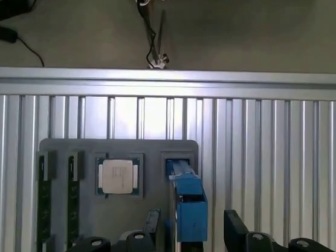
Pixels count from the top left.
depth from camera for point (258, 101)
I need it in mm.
It's roughly 321 mm from the lens.

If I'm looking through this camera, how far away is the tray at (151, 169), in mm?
306 mm, roughly.

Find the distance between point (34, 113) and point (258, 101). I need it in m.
Around 0.301 m, point to point.

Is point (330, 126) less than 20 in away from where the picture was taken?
Yep

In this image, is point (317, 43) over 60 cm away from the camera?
Yep

